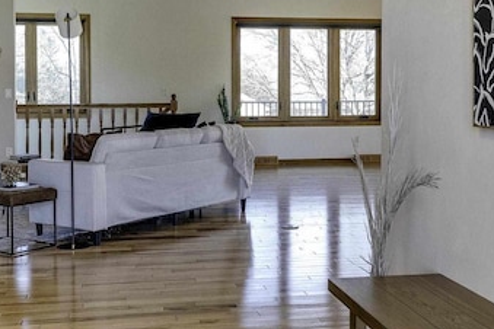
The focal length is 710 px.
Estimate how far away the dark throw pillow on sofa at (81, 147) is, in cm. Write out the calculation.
Edge pixels: (63, 144), (96, 144)
Actual size ≈ 27.9 cm
Size in pixels = 96 − 63 = 33 px
Distance from the camera = focal length × actual size ÷ size in pixels = 710 × 27.9 ÷ 33 = 600.3 cm
